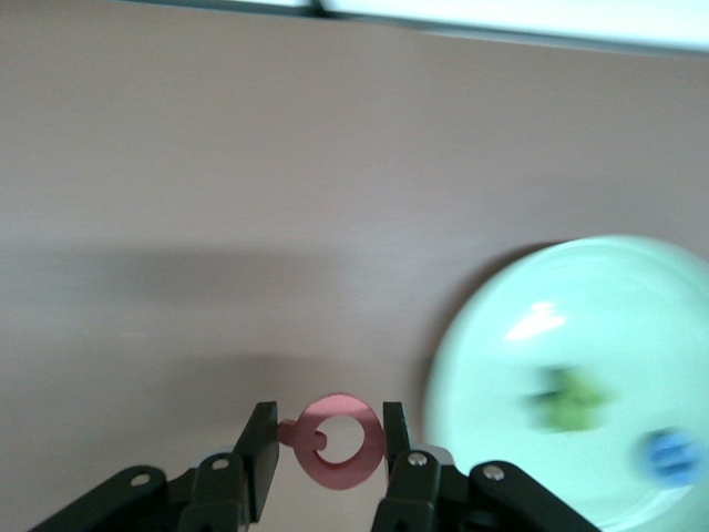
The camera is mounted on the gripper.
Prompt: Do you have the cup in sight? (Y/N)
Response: N

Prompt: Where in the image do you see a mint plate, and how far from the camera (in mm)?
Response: (576,333), 262 mm

